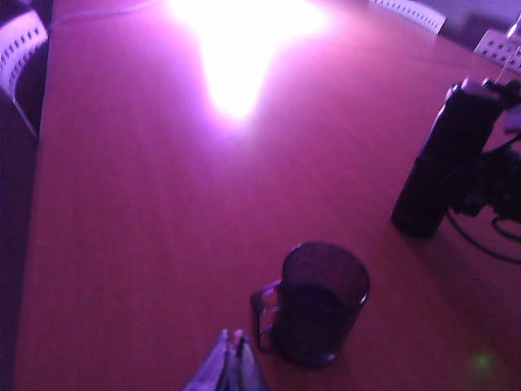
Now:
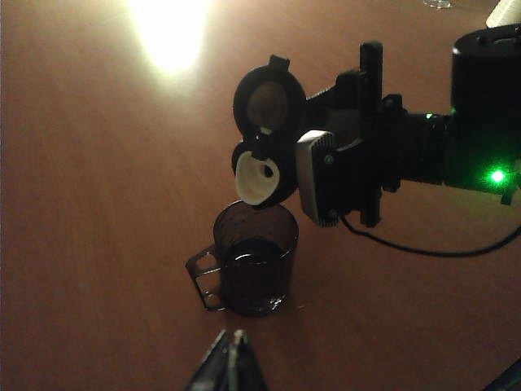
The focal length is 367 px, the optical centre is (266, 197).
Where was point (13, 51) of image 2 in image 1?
[98, 77]
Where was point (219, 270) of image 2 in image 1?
[277, 310]
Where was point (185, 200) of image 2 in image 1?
[241, 234]
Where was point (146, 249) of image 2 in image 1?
[200, 276]
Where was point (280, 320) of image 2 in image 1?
[331, 375]
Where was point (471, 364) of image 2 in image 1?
out of view
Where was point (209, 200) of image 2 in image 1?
[265, 238]
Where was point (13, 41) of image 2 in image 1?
[98, 69]
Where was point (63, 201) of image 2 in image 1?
[127, 218]
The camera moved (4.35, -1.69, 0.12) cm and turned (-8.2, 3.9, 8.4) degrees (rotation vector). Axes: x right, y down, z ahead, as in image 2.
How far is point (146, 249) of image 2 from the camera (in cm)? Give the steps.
Same point in image 1: (200, 276)
Lens distortion: small
Corrected for the turn = (200, 276) rotated by (8.2, -3.9, -8.4) degrees = (184, 234)
Parallax in x = 184 − 146 = 38 px
Pixels from centre = 184 − 266 = -82 px
Depth = (focal length × move right − pixels from centre × move ahead) / parallax = (367 × 4.35 − (-82) × 0.12) / 38 = (1596.45 − (-9.84)) / 38 = 1606.29 / 38 = 42.3 cm
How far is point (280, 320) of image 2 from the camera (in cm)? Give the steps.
Same point in image 1: (331, 375)
Lens distortion: small
Corrected for the turn = (331, 375) rotated by (8.2, -3.9, -8.4) degrees = (323, 304)
Parallax in x = 323 − 280 = 43 px
Pixels from centre = 323 − 266 = 57 px
Depth = (focal length × move right − pixels from centre × move ahead) / parallax = (367 × 4.35 − 57 × 0.12) / 43 = (1596.45 − 6.84) / 43 = 1589.61 / 43 = 37.0 cm
